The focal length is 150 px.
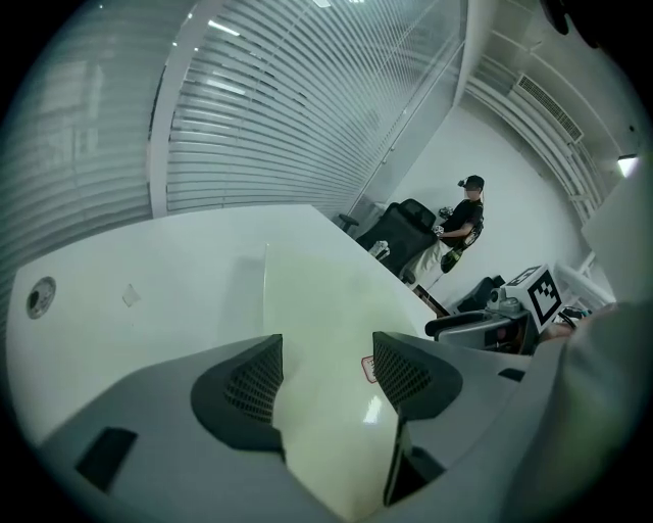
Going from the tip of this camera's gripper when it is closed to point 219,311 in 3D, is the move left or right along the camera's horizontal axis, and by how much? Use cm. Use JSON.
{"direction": "left", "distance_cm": 14.8}

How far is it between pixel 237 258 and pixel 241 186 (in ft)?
0.84

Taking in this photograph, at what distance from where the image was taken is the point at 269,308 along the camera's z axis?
0.690ft

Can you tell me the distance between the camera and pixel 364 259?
0.46 metres

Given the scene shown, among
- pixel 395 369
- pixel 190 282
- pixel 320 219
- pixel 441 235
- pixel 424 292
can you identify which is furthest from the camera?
pixel 424 292

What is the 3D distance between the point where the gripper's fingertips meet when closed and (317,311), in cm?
14.3

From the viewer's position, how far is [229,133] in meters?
0.24

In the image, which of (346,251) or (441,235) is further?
(441,235)

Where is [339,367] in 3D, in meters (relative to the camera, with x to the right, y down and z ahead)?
(0.016, 0.151, 0.191)

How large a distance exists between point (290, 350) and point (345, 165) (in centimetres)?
78.2

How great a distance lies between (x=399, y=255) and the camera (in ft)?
3.96

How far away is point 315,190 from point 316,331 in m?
0.61

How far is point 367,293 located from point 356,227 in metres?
1.41

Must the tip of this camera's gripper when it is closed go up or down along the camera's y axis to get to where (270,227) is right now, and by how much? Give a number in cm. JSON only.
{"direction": "up", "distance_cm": 13.3}

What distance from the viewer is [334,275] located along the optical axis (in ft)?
1.10

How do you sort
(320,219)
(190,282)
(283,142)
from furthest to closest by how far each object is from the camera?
(320,219) → (283,142) → (190,282)

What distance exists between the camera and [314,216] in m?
0.52

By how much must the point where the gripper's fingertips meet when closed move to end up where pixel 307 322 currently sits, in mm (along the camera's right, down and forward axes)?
(-38, 42, 113)

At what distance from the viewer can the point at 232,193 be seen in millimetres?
364

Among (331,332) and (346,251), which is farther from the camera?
(346,251)

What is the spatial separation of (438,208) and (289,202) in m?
2.03

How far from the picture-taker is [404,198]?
185.4 cm

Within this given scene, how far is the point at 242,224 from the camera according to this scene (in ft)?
1.03

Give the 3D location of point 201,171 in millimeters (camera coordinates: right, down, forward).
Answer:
(-281, -198, 256)

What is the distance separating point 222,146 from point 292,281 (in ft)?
1.10

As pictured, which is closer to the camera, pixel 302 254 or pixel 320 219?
pixel 302 254

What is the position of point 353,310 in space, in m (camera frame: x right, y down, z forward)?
(0.050, 0.097, 0.286)
